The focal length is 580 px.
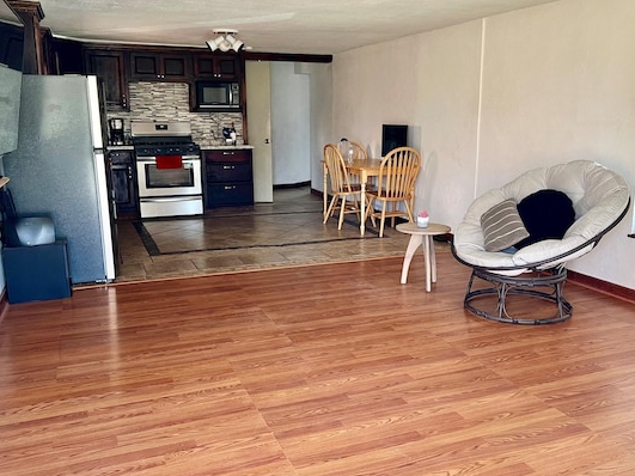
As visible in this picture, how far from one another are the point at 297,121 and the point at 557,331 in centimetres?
727

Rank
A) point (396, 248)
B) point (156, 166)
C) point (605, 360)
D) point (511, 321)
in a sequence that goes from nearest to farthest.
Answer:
point (605, 360), point (511, 321), point (396, 248), point (156, 166)

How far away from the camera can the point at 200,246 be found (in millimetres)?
5833

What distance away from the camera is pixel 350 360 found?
10.5ft

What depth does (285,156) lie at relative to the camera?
1016 centimetres

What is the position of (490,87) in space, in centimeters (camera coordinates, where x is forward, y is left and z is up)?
(525, -157, 136)

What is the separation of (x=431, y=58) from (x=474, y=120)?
1.03 m

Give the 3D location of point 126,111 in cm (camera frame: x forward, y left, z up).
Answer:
(771, 252, 166)

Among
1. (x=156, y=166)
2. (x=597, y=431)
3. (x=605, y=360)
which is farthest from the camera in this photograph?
(x=156, y=166)

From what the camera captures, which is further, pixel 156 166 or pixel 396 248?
pixel 156 166

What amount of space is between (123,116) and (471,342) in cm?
597

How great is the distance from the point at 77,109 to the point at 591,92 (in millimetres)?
3789

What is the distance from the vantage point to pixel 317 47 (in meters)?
7.53

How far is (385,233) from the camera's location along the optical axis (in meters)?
6.42

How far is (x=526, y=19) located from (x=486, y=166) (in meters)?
1.31

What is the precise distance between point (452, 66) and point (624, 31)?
198 cm

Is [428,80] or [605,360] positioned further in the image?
[428,80]

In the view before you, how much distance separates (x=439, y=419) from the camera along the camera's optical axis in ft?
8.42

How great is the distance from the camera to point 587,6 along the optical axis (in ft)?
13.8

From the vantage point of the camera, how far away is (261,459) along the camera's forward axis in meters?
2.27

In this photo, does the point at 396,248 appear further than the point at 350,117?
No

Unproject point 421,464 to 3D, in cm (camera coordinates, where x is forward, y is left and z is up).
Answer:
(223, -40, -87)

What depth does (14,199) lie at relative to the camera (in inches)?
170
